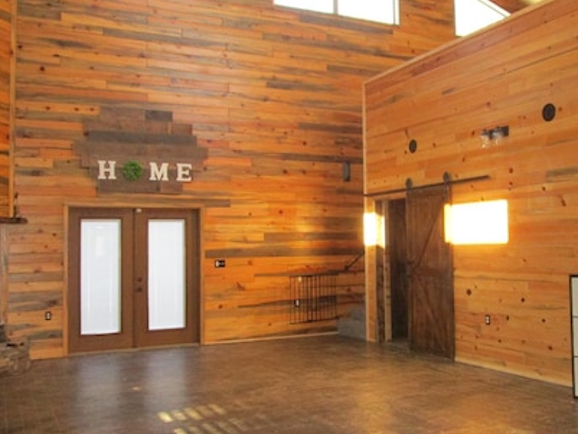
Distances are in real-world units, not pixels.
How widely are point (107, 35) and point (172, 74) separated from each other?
979 mm

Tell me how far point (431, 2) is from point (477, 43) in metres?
4.36

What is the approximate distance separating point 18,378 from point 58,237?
77.6 inches

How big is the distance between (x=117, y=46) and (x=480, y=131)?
5.06 meters

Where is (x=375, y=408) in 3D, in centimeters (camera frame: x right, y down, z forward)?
(73, 162, 551)

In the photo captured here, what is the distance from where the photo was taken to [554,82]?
616 cm

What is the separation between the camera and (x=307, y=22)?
1023 cm

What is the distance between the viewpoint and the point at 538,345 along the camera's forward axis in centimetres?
633

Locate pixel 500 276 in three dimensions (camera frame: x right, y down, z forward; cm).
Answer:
(225, 63, 681)

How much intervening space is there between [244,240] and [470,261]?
3588 mm

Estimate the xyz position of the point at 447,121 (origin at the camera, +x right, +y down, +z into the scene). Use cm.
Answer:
(189, -113, 764)

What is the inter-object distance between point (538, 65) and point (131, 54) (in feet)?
17.9

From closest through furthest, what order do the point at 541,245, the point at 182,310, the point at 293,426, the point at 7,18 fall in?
the point at 293,426
the point at 541,245
the point at 7,18
the point at 182,310

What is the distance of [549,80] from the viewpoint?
6.20 m

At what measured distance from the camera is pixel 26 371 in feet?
25.4

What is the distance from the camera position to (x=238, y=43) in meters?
9.73

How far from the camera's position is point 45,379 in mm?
7212

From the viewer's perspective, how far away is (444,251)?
25.0ft

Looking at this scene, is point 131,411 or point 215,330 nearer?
point 131,411

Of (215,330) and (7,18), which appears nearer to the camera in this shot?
(7,18)

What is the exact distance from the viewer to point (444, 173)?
768 centimetres

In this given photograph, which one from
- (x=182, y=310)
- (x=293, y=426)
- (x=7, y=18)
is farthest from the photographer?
(x=182, y=310)
